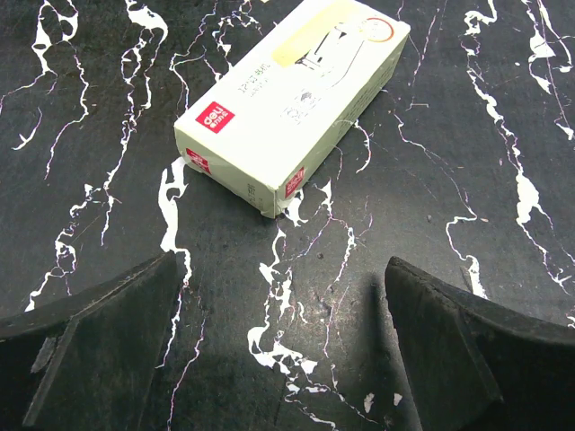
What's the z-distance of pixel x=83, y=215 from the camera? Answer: 16.8cm
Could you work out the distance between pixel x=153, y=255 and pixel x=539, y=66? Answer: 24.5cm
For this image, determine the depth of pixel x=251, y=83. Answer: 15.5cm
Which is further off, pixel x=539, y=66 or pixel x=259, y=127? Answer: Pixel x=539, y=66
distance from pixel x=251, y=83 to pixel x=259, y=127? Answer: 2.4cm
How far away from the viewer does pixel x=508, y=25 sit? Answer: 22.3cm
